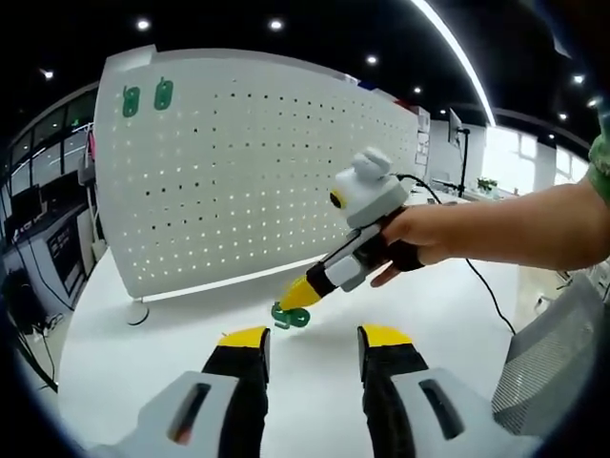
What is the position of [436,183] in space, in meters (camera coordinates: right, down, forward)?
(1.365, -0.541, 1.828)

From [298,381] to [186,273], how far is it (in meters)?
0.236

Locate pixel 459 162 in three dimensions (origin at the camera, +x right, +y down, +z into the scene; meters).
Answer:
(3.660, -1.731, 3.692)

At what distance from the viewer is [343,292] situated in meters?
0.331

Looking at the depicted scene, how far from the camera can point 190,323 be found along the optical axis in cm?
23.3

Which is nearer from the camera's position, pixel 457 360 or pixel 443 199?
pixel 457 360

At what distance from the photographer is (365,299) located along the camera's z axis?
315 mm

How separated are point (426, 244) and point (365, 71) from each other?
4095 millimetres

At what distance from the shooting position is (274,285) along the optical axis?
1.115 ft

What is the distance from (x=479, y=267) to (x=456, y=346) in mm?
324

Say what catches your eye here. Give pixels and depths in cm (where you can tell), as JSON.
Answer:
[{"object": "white worktop", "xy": [133, 372]}, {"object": "white perforated pegboard", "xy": [239, 172], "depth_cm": 27.6}, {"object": "small green plastic hook", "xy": [288, 316], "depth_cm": 20.7}]

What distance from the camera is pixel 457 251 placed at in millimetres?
174

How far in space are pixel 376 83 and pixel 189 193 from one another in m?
4.503

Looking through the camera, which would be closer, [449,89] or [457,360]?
[457,360]

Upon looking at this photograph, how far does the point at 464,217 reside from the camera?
162 millimetres

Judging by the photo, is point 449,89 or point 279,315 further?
point 449,89

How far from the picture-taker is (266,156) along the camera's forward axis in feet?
0.950

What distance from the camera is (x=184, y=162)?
226 millimetres
